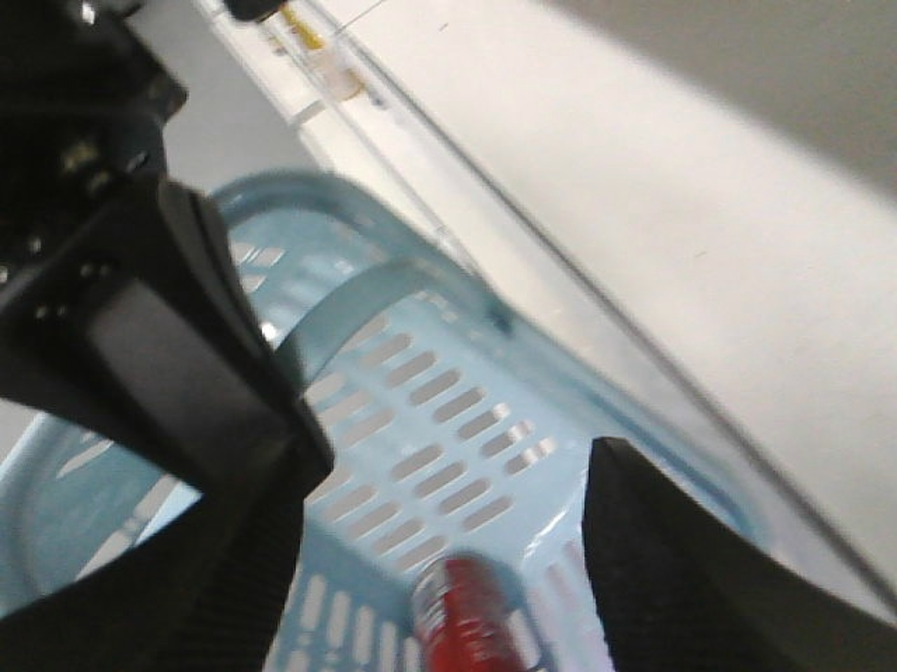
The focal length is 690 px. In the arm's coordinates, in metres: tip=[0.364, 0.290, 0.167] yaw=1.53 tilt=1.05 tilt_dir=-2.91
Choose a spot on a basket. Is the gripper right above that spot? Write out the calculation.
Basket: at (463, 420)
Where the gripper would land: (654, 670)
Offset right in the image ~ -0.083 m
Offset up in the image ~ 0.129 m
Image right, in the arm's axes = (cos(yaw), sin(yaw)) = (cos(1.53), sin(1.53)) = (0.041, 0.999)
Image up, in the arm's axes = (-sin(yaw), cos(yaw)) = (-0.999, 0.041)
Move = offset right * image right + offset up * image up = -0.083 * (0.041, 0.999) + 0.129 * (-0.999, 0.041) = (-0.132, -0.078) m
Target = tip + move = (0.364, 0.290) + (-0.132, -0.078) = (0.232, 0.212) m
Length of the move = sqrt((-0.132)**2 + (-0.078)**2) = 0.153 m
Lined up (within 0.02 m)? 0.153 >= 0.02, so no
